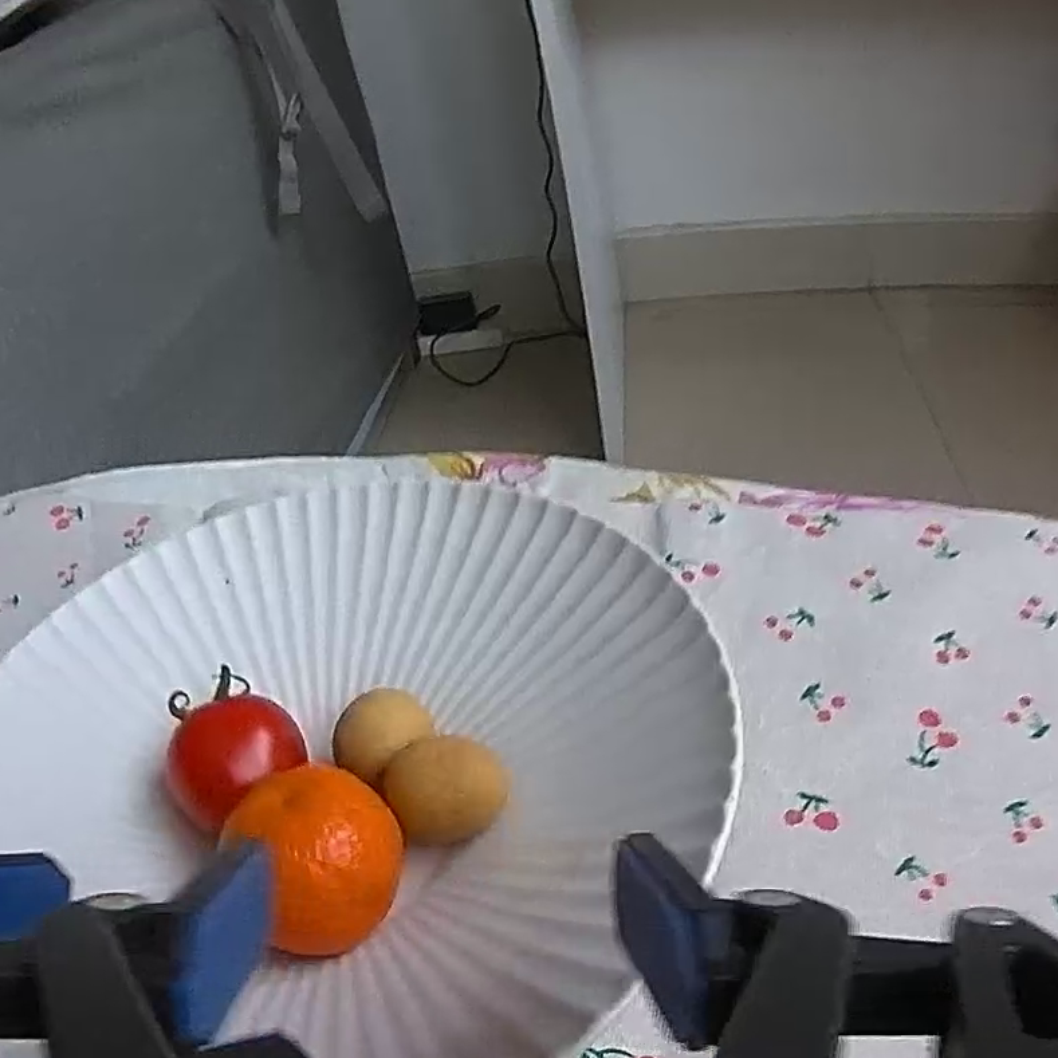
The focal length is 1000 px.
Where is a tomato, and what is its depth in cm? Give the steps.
Position in the image: (238, 739)
Edge pixels: (168, 784), (273, 703)
Size in the image = sqrt((273 - 168)^2 + (784 - 703)^2) = 133 px
Real size: about 3.5 cm
Distance from the camera = focal length * real size / size in the image = 1000 * 3.5 / 133 = 26.3 cm
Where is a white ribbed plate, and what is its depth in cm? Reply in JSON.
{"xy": [535, 629], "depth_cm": 26.7}
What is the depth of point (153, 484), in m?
0.42
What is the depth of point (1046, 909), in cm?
19.9
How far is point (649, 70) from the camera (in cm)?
104.6
